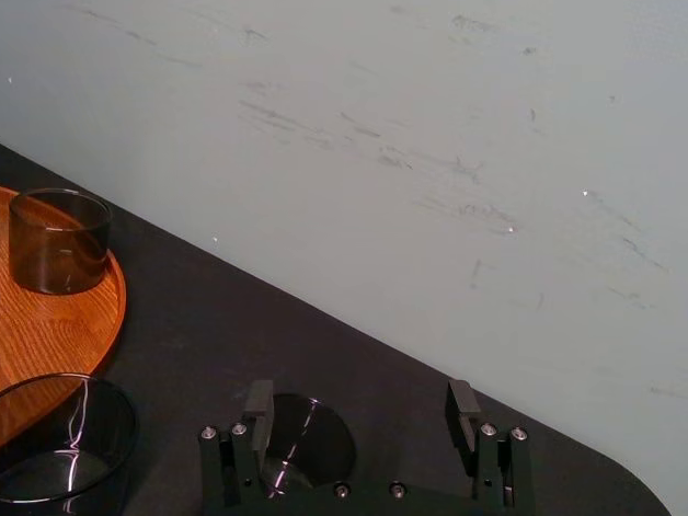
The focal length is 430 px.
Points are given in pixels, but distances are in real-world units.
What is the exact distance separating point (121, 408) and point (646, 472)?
460 millimetres

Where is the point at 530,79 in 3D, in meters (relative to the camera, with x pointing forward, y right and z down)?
(0.335, 0.145, -0.139)

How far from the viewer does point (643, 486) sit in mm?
380

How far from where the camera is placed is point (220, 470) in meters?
0.141

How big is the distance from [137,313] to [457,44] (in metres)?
0.334

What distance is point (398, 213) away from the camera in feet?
1.308

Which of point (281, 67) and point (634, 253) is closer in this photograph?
point (634, 253)

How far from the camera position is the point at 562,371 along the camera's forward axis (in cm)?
39.8

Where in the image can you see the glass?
(306, 438)

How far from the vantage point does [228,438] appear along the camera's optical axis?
0.149 metres

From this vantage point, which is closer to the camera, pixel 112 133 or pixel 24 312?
pixel 24 312

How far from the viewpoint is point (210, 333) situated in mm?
354

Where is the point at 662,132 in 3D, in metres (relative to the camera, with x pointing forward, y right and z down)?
(0.319, 0.237, -0.094)

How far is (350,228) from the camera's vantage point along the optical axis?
1.370 feet

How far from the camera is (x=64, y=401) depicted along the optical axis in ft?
0.704

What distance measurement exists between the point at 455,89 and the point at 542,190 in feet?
0.362

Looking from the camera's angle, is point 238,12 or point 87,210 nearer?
point 87,210

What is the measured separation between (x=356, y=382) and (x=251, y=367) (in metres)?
0.090
